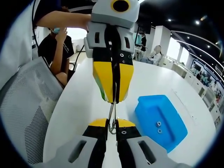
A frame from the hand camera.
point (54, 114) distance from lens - 15.5 centimetres
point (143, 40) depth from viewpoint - 192.9 centimetres
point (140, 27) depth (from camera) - 134.2 centimetres
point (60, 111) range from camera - 16.9 centimetres
